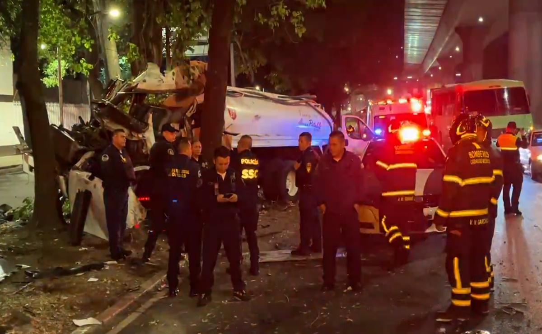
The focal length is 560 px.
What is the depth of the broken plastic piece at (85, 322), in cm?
558.6
